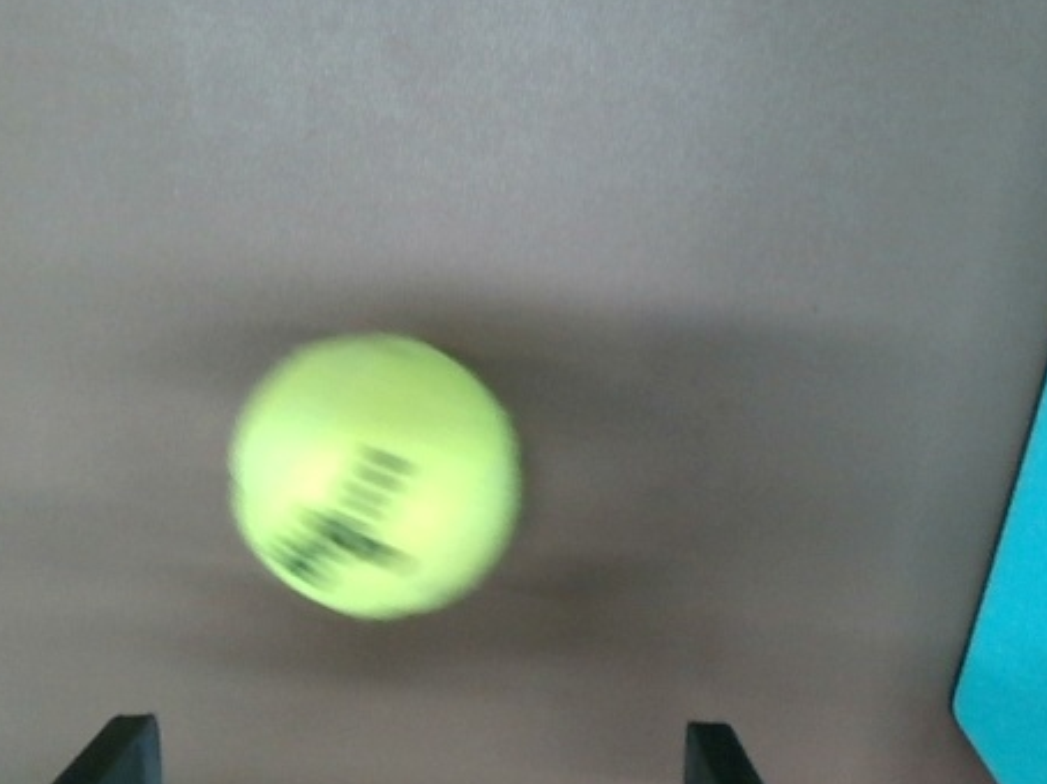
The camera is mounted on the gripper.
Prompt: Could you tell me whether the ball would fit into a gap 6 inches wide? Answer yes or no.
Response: Yes

